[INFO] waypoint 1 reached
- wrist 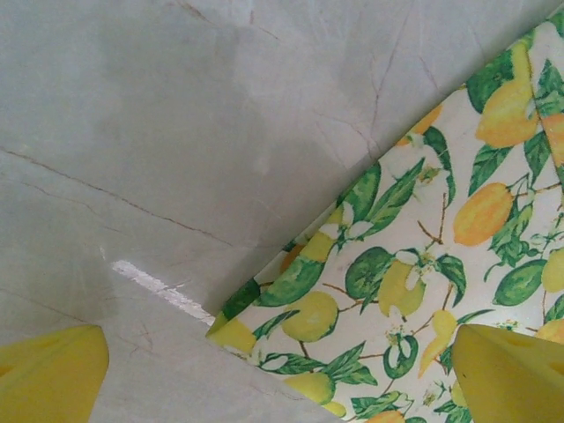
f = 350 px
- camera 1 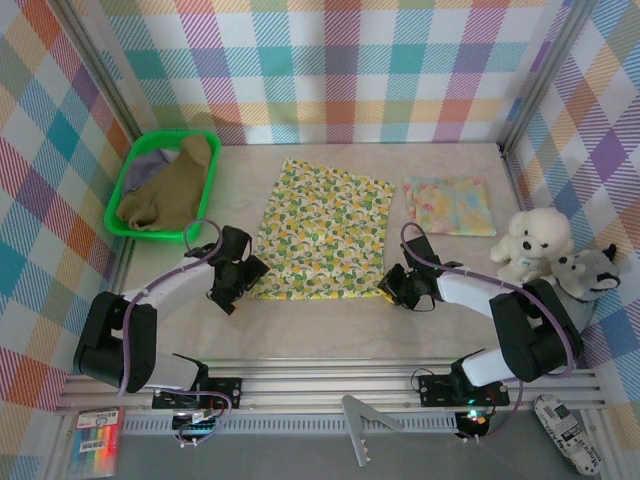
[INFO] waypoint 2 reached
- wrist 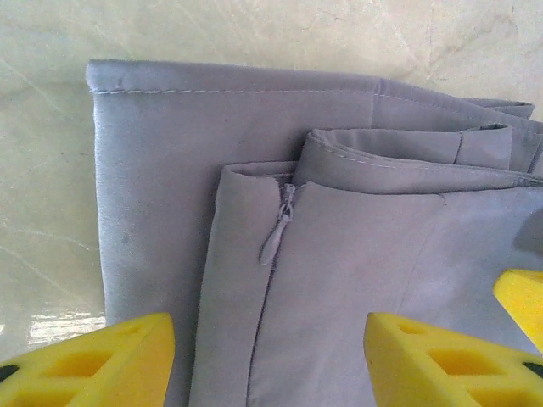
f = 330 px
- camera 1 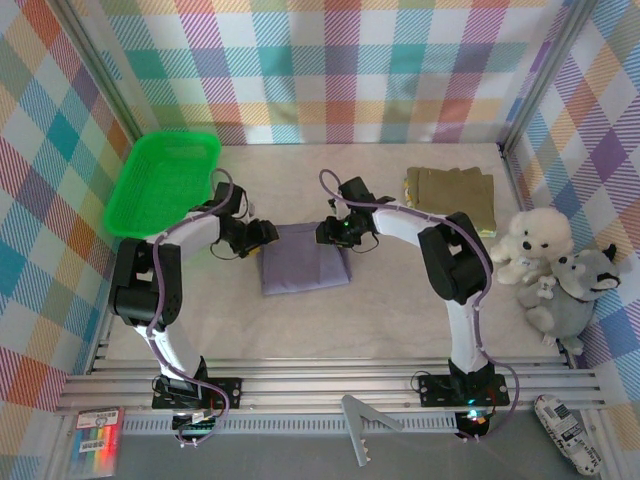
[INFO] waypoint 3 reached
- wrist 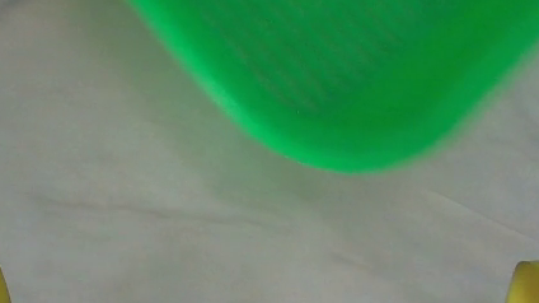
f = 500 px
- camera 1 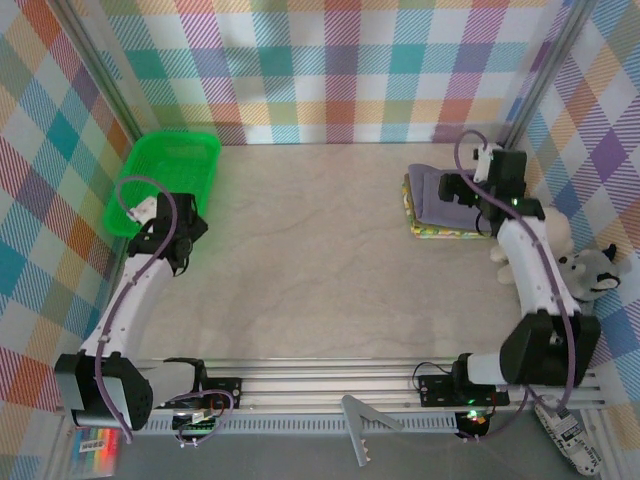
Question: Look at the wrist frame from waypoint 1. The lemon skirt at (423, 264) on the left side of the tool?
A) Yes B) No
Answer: B

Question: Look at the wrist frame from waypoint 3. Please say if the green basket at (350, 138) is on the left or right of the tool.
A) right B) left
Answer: A

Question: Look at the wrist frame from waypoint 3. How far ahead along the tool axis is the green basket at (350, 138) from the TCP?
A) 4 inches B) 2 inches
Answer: A

